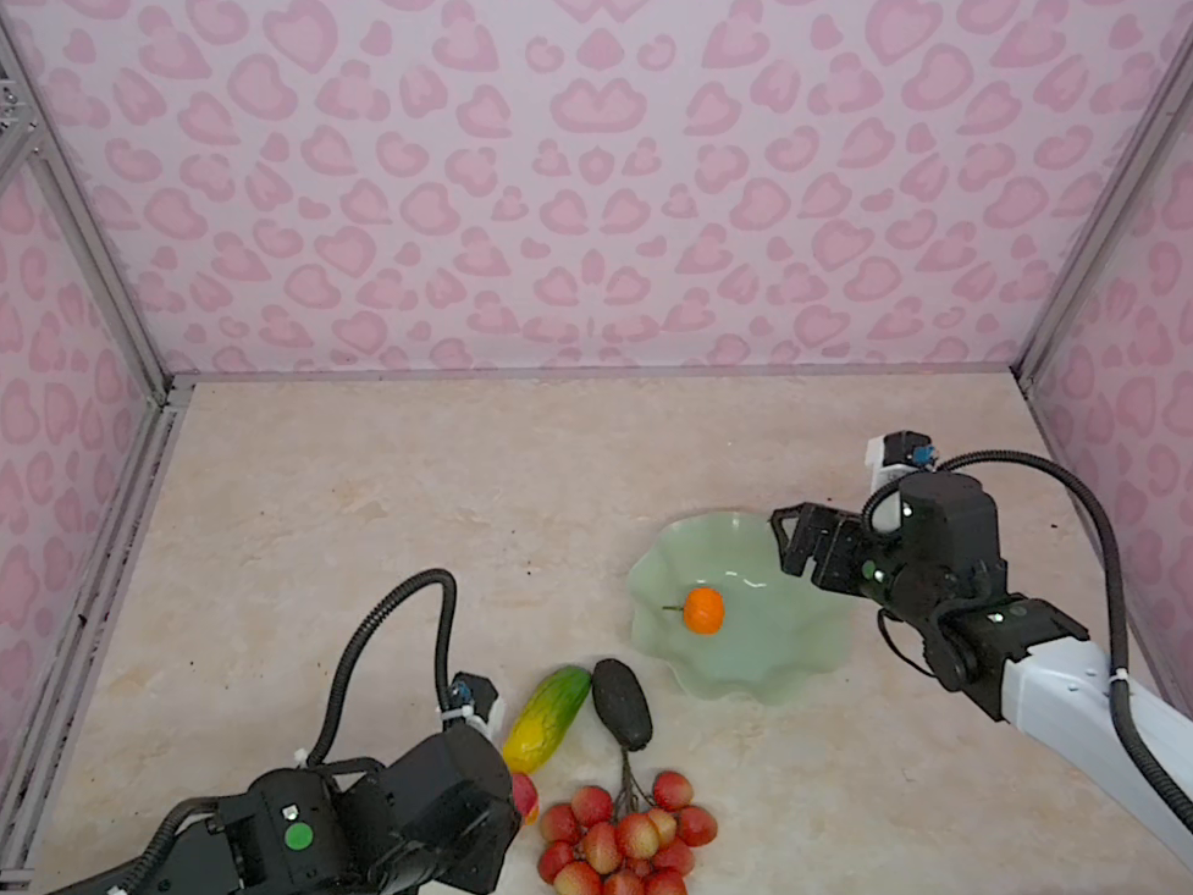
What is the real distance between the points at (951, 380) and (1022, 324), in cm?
11.6
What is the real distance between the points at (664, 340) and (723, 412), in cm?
12.7
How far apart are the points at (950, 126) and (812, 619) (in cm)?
56.2
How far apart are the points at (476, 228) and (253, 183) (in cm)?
26.1
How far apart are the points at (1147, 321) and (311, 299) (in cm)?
100.1
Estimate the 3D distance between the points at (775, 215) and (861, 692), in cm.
55.3
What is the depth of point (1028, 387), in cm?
126.5
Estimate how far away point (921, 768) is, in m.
0.892
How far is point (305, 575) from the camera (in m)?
1.042
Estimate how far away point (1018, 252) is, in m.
1.134
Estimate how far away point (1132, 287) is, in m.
1.069
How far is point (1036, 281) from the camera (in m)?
1.164
